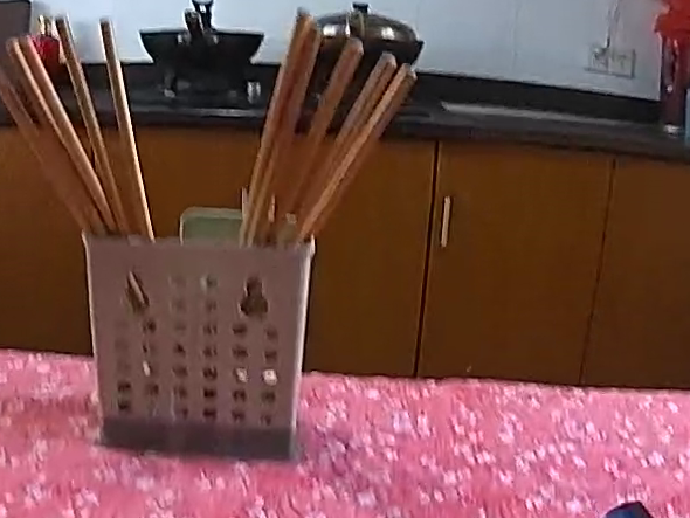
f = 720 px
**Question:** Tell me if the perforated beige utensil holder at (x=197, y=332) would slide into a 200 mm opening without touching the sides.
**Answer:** Yes

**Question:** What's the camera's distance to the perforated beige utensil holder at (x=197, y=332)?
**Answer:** 42.5 cm

